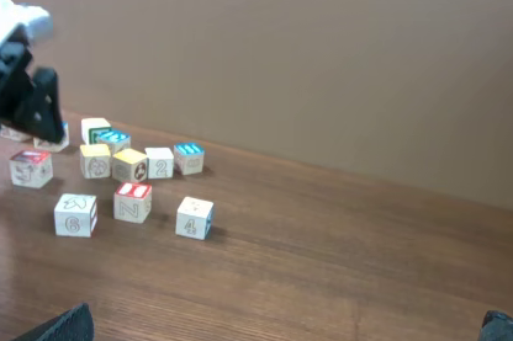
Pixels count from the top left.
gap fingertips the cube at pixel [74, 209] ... 329 millimeters
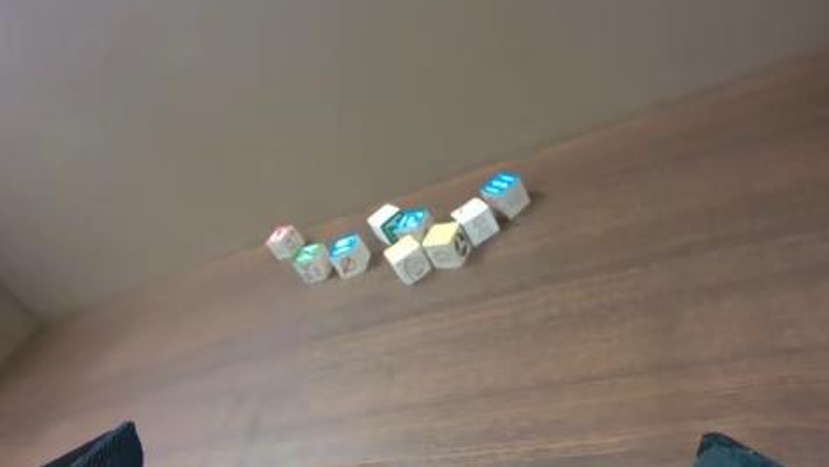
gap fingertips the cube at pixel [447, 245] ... 421 millimeters
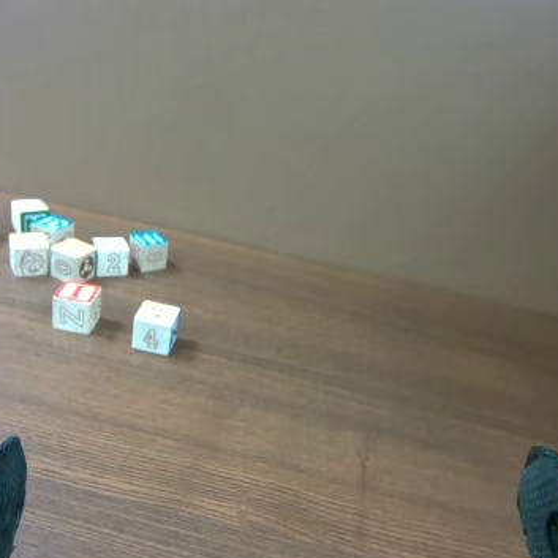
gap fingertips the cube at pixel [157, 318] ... 316 millimeters
